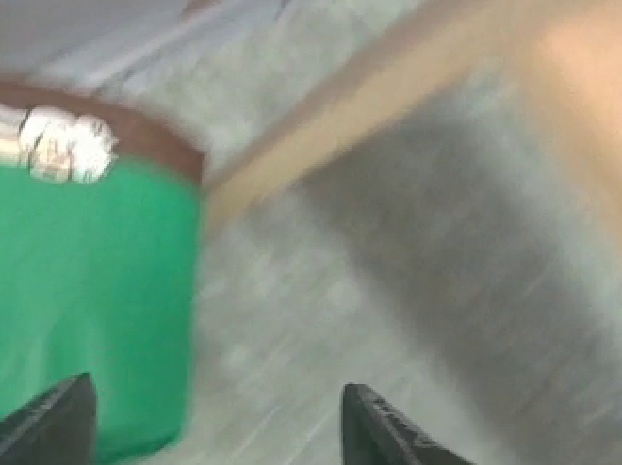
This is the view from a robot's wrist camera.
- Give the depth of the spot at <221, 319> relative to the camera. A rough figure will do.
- Roughly 0.36 meters from the viewpoint.
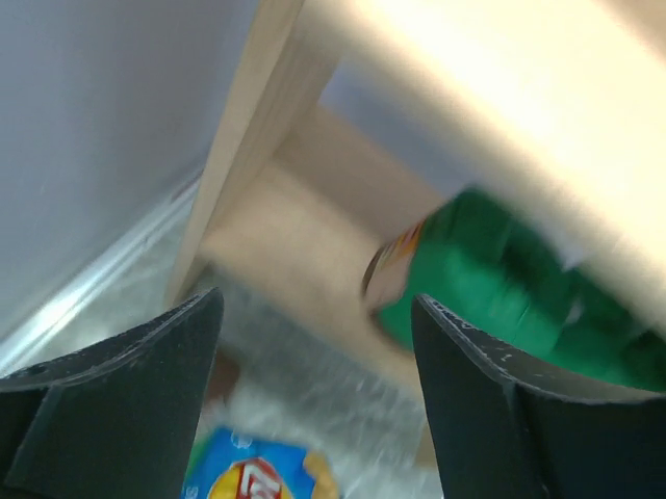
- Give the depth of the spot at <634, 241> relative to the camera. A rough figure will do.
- Roughly 0.16 meters from the viewpoint.
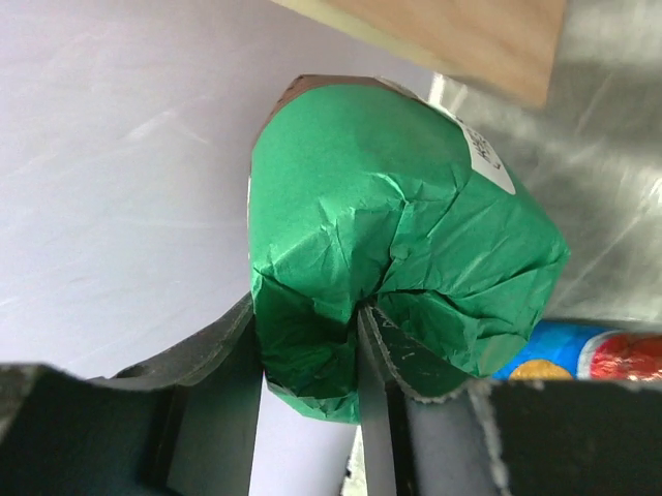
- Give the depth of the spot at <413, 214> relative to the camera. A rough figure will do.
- Roughly 0.11 meters from the viewpoint.
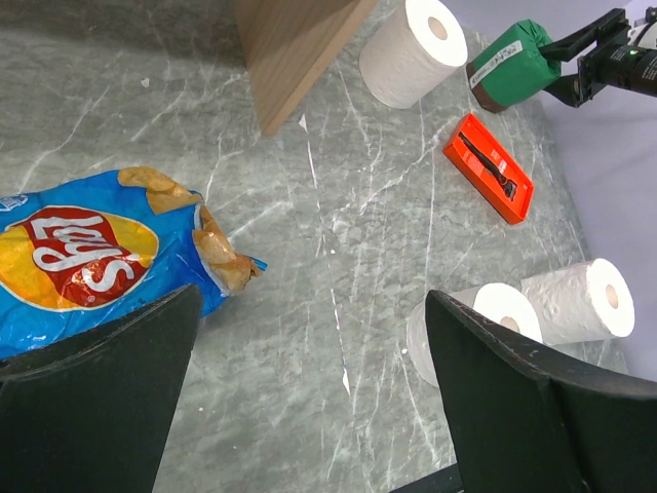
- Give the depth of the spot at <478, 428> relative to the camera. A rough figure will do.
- Roughly 0.10 meters from the viewpoint.
